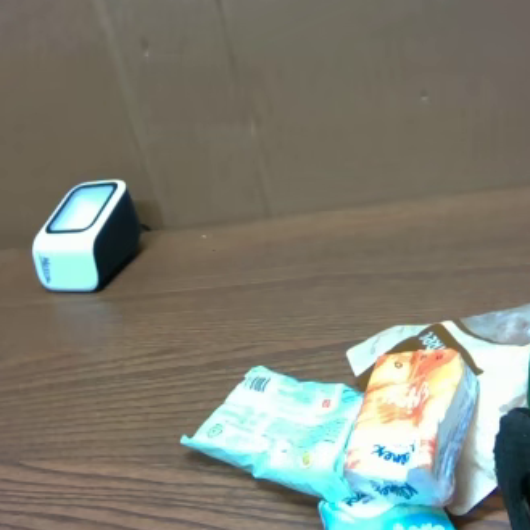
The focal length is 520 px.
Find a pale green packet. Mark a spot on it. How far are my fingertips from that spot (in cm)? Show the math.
Where the fingertips would meet: pixel (245, 432), depth ≈ 9.5 cm
Pale green packet: pixel (277, 429), depth ≈ 30.9 cm
Forward = object depth - fingertip depth = 30.9 - 9.5 = 21.4 cm
Right of the fingertips ≈ 1.9 cm
Down from the fingertips ≈ 7.7 cm
Straight-line distance = sqrt(forward^2 + right^2 + down^2) = sqrt(21.4^2 + 1.9^2 + 7.7^2) = 22.8 cm
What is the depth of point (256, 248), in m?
0.581
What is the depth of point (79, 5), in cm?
59.3
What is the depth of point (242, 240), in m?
0.613
